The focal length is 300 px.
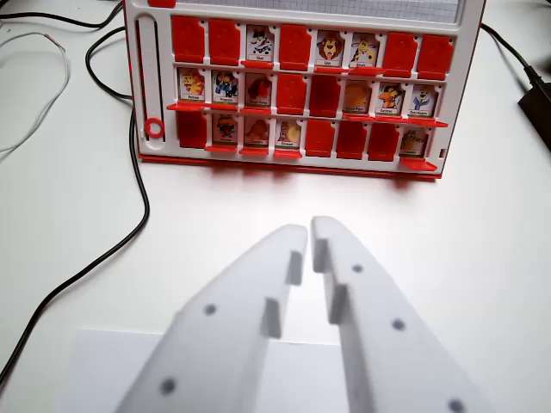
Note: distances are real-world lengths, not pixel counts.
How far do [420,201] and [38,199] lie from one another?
0.371 m

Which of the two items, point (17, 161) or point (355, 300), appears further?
point (17, 161)

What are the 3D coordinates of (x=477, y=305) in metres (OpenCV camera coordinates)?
(0.172, 0.094, 0.259)

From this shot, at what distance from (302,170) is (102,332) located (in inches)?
8.88

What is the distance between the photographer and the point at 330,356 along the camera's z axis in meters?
0.236

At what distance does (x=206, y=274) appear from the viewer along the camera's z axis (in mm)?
260

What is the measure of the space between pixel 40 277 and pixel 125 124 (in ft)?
0.551

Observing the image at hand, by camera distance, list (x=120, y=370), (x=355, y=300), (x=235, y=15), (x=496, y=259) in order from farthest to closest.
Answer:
(x=496, y=259) → (x=235, y=15) → (x=120, y=370) → (x=355, y=300)

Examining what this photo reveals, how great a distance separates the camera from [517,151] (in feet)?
1.097

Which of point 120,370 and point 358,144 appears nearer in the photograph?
point 120,370

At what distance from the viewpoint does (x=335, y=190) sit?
0.996 feet

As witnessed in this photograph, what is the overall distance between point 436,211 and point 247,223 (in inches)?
7.38

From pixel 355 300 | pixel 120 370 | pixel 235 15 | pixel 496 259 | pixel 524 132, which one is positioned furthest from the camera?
pixel 524 132

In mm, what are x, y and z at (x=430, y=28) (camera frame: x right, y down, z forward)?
(129, -145, 256)

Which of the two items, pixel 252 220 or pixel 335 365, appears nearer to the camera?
pixel 335 365

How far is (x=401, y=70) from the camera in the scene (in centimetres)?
26.9

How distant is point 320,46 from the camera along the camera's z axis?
0.263 metres

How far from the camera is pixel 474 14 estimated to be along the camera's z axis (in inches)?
9.84

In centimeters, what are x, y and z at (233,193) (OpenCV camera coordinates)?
(-4.5, -0.5, 29.6)

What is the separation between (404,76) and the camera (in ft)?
0.888

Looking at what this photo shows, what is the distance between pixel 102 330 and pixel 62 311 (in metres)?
0.038

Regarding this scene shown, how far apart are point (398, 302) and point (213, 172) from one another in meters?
0.260

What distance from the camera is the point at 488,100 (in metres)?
0.368
